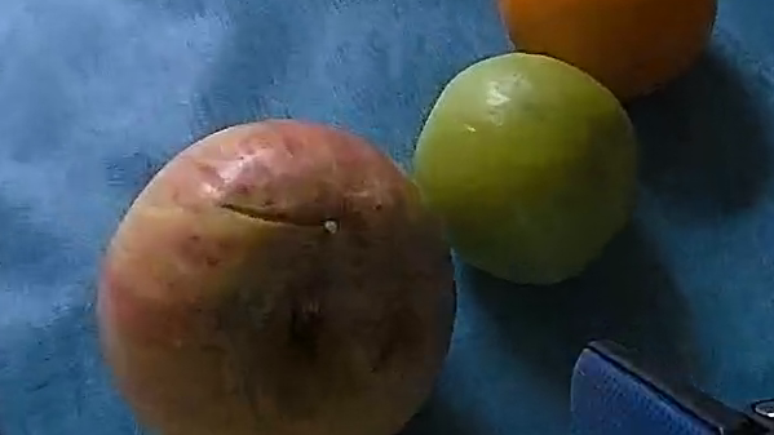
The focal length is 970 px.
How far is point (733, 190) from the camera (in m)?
0.239
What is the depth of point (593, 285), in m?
0.229
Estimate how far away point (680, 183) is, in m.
0.242
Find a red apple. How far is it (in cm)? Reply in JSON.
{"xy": [279, 296], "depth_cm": 17.0}
